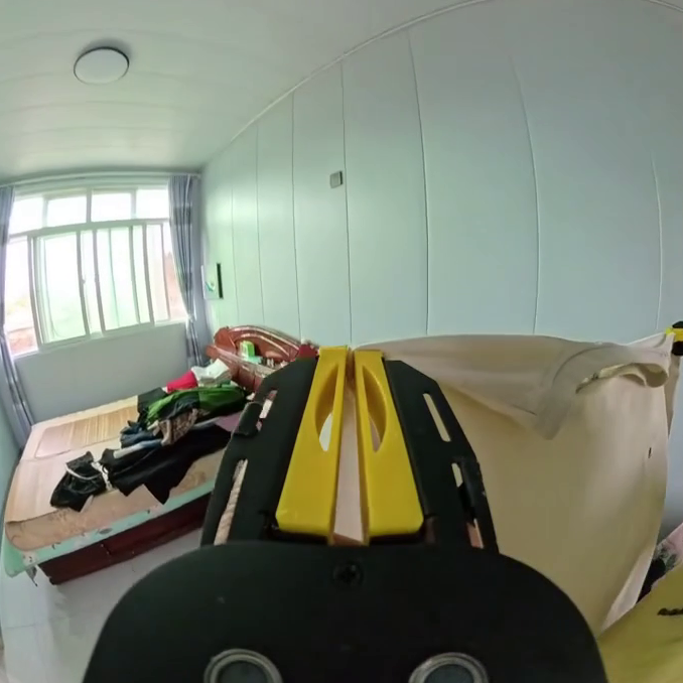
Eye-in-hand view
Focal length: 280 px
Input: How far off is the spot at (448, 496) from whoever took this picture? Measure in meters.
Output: About 0.064 meters.
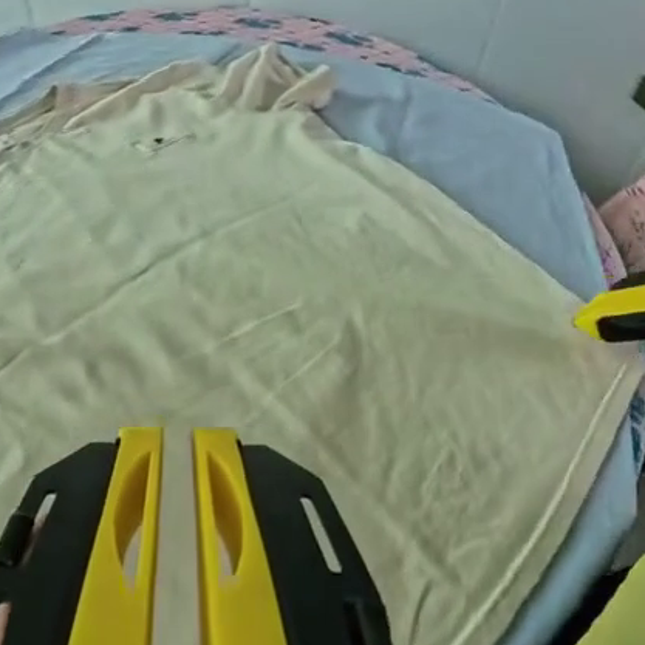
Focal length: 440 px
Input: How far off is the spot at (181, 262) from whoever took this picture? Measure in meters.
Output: About 0.441 meters.
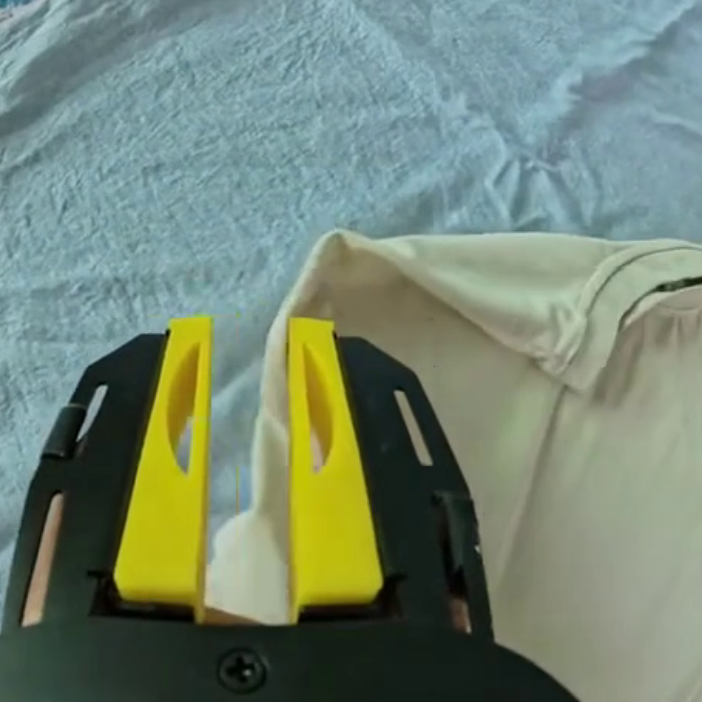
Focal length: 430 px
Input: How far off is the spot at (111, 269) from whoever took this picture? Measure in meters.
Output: About 0.239 meters.
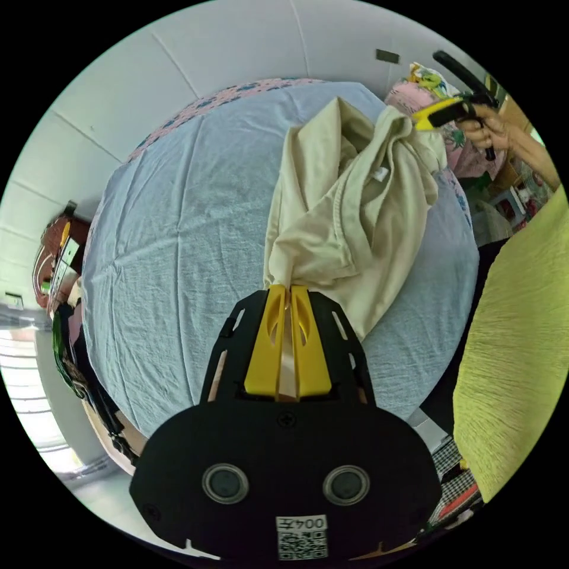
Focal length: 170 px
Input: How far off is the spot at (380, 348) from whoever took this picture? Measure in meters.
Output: About 0.255 meters.
